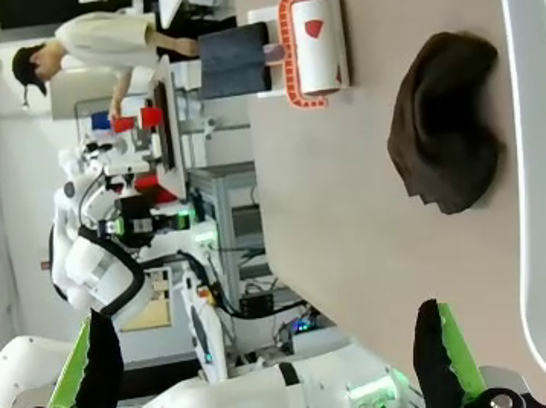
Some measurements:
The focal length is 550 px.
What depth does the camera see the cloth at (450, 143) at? Somewhere near 406mm.
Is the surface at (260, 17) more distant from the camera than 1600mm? nope
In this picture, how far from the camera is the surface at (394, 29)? Approximately 509mm.
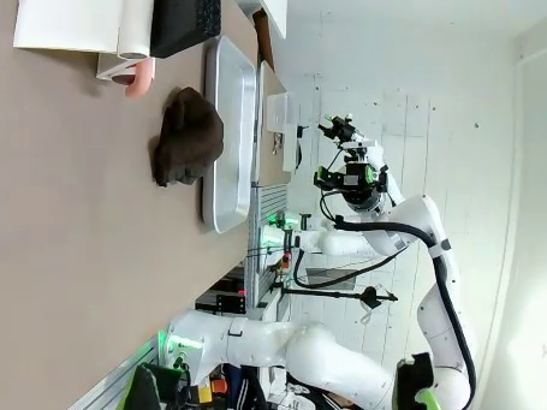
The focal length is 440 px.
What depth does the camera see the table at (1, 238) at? Somewhere near 288mm.
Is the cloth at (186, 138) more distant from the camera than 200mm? yep
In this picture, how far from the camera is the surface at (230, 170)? Approximately 920mm.
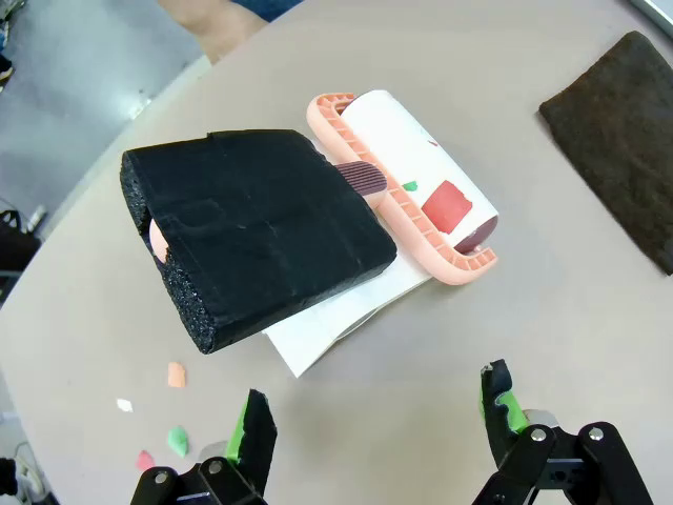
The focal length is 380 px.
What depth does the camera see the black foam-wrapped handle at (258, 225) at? Somewhere near 122mm.
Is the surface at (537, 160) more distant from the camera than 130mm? yep
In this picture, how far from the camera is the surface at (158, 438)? Approximately 251mm.
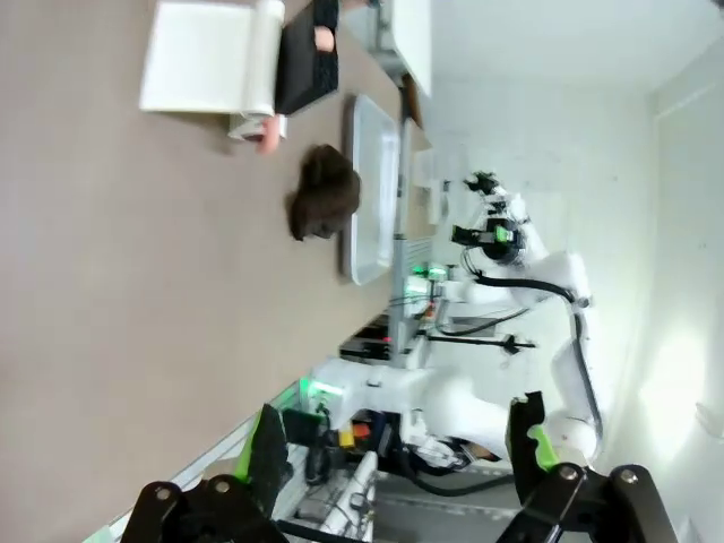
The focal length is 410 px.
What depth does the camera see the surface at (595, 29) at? Somewhere near 2235mm.
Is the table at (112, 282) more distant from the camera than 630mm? nope
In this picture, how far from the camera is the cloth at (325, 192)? Approximately 557mm.
